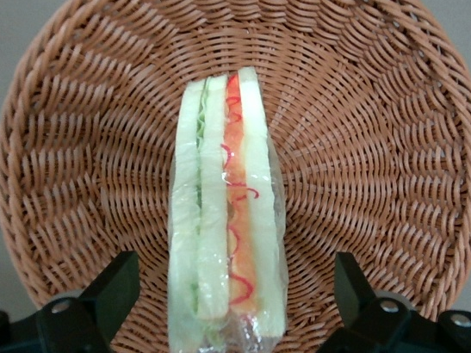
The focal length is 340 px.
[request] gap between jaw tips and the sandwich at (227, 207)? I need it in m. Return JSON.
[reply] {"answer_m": 0.030}
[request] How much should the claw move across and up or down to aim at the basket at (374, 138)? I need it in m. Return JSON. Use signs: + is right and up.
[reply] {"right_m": 0.090, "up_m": 0.049}
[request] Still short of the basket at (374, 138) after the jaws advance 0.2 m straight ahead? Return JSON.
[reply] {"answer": false}
